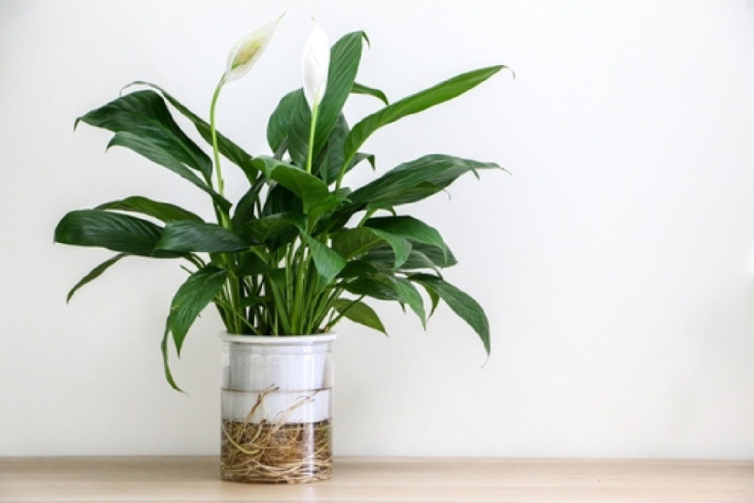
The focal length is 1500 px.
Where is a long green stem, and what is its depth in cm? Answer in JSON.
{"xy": [214, 135], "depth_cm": 153.7}
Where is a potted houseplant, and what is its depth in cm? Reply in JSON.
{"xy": [281, 243], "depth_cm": 152.1}
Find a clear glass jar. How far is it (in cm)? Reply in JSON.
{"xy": [276, 409], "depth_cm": 154.1}
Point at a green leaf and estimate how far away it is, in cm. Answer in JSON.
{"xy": [415, 105], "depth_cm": 150.4}
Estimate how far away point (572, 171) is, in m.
1.791
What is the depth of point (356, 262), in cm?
154.9
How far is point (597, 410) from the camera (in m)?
1.781
